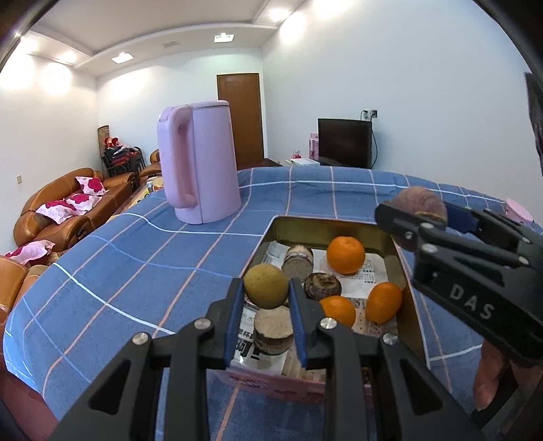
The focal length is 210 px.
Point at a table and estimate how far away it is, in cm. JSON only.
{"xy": [136, 258], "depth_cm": 26.5}
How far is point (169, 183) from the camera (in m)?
0.27
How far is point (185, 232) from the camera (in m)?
0.33
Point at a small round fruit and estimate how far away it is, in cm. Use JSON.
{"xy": [266, 286], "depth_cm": 10.8}
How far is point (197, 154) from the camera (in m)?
0.30
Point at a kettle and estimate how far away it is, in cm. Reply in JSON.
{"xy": [200, 163], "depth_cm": 31.3}
